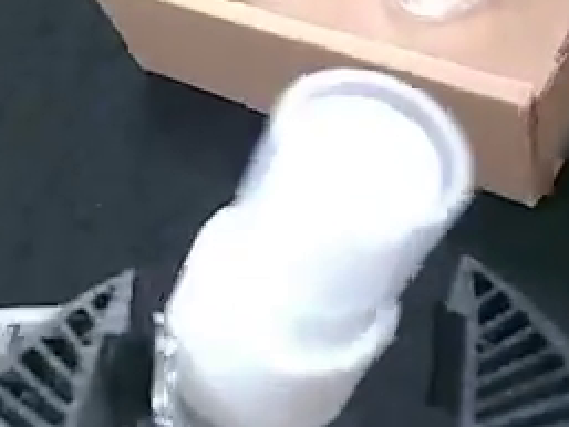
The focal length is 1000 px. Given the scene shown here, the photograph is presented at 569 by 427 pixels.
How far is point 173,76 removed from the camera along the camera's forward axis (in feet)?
1.126

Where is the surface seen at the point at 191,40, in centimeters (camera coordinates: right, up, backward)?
(-2.9, 5.5, -31.2)

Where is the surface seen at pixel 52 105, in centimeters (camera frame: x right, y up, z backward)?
(-8.5, 4.0, -36.1)

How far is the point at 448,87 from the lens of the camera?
25.7cm

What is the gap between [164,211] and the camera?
32.2 cm

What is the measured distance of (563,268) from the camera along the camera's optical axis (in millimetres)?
281

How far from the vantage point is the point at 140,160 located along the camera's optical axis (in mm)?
336

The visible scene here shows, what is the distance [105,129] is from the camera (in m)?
0.347

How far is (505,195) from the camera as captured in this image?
0.290 metres

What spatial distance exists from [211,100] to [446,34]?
0.269ft

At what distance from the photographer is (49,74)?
369mm

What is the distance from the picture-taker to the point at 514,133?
25.9 cm

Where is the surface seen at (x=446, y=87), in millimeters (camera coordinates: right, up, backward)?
(42, 33, -258)
